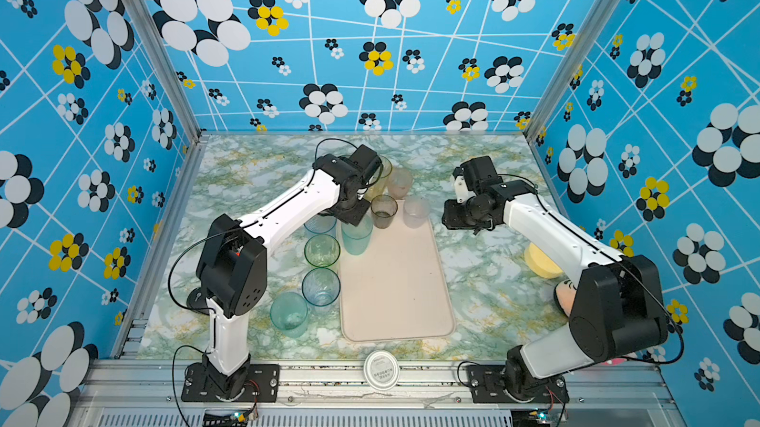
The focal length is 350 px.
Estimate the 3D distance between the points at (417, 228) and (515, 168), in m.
0.406
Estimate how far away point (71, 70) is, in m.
0.712
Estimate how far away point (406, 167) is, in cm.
113.5
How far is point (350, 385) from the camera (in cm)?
76.4
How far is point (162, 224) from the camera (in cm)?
106.4
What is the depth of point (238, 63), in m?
1.065
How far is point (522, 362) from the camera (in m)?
0.652
